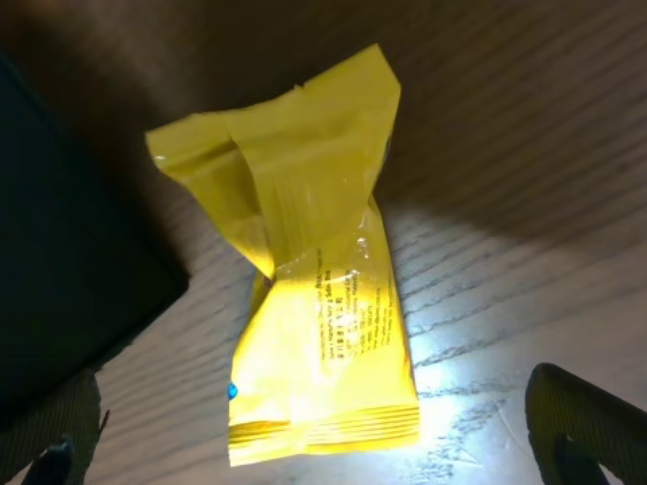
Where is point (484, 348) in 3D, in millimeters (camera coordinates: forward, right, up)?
(144, 52, -34)

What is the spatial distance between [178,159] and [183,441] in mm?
119

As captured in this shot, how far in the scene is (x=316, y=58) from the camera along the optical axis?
4.97 inches

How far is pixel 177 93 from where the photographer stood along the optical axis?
0.133 m

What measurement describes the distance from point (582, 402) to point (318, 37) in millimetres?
109

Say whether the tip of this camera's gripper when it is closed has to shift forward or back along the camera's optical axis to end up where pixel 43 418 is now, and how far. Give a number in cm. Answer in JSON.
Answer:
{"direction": "back", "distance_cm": 1.9}

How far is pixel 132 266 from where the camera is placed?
133 mm

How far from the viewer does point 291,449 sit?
0.464 feet

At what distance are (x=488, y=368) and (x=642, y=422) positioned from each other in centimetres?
8.0

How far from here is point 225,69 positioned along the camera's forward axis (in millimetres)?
130

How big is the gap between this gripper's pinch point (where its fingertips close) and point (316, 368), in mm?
33

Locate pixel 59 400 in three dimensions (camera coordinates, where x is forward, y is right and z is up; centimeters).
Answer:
(8.1, -5.0, -3.0)

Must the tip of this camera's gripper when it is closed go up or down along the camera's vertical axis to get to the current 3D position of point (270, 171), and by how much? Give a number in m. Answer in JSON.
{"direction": "up", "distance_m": 0.051}

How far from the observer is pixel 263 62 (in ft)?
0.420

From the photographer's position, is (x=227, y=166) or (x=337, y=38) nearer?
(x=227, y=166)

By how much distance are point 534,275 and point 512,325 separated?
1.7cm

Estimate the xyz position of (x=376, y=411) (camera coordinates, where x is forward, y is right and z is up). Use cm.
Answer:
(13.9, 1.7, -5.4)

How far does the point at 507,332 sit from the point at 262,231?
87 mm

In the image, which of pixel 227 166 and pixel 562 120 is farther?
pixel 562 120

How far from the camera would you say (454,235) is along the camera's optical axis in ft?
0.444

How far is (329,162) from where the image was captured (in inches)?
4.02

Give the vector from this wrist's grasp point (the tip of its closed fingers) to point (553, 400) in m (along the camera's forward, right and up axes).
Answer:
(-0.010, 0.048, 0.004)

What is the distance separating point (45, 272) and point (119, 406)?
0.290 ft

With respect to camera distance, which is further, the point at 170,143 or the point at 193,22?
the point at 193,22

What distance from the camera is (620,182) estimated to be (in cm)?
12.6
